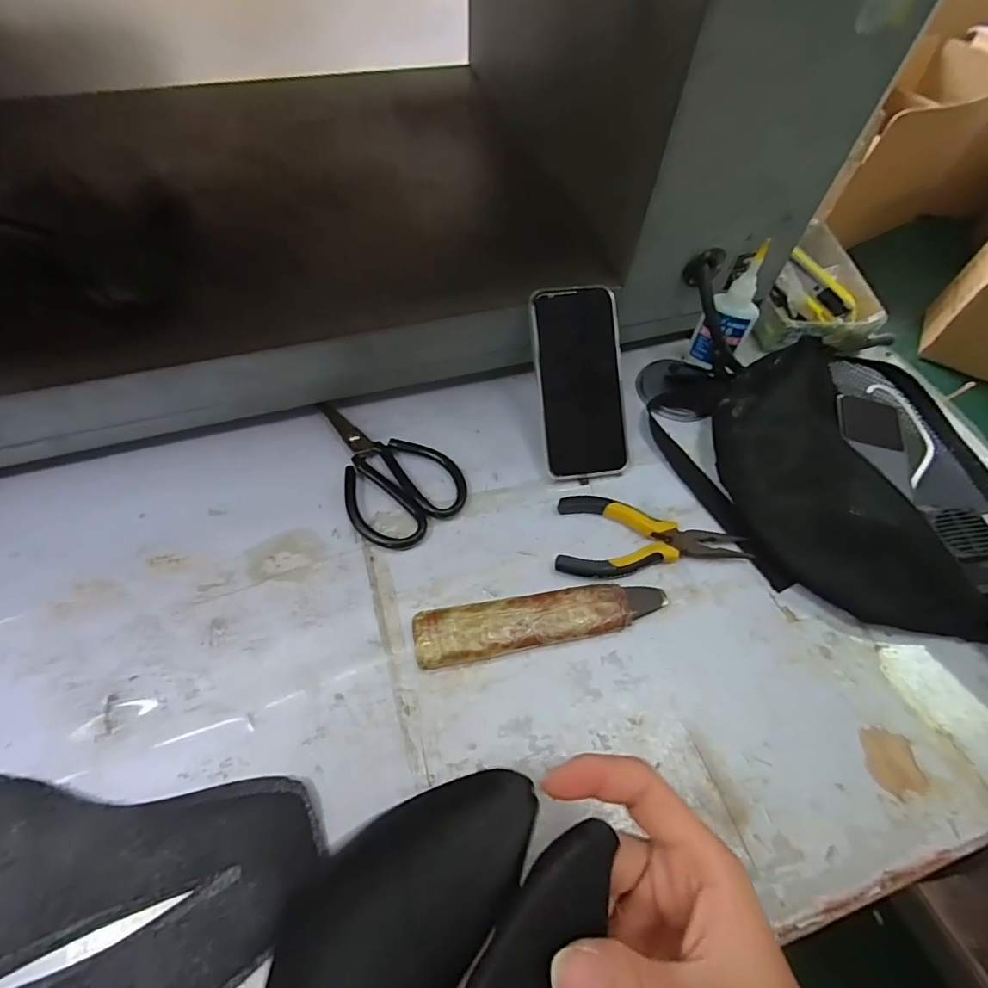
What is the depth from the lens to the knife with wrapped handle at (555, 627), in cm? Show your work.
Edges: (413, 643), (666, 602)
Real size parallel to the image plane ≈ 19.1 cm
Size in pixels = √((666 - 413)² + (643 - 602)²) = 256 px
Focal length ≈ 500 px
Distance from the camera = focal length × real size / size in pixels = 500 × 19.1 / 256 = 37.3 cm
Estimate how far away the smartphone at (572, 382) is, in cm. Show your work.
Edges: (570, 287), (588, 479)
Real size parallel to the image plane ≈ 16.9 cm
Size in pixels = √((588 - 570)² + (479 - 287)²) = 193 px
Distance from the camera = focal length × real size / size in pixels = 500 × 16.9 / 193 = 43.8 cm
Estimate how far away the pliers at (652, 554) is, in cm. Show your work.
Edges: (557, 505), (750, 558)
Real size parallel to the image plane ≈ 16.3 cm
Size in pixels = √((750 - 557)² + (558 - 505)²) = 200 px
Distance from the camera = focal length × real size / size in pixels = 500 × 16.3 / 200 = 40.8 cm
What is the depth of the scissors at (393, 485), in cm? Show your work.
Edges: (319, 410), (462, 472)
Real size parallel to the image plane ≈ 13.7 cm
Size in pixels = √((462 - 319)² + (472 - 410)²) = 156 px
Distance from the camera = focal length × real size / size in pixels = 500 × 13.7 / 156 = 43.9 cm
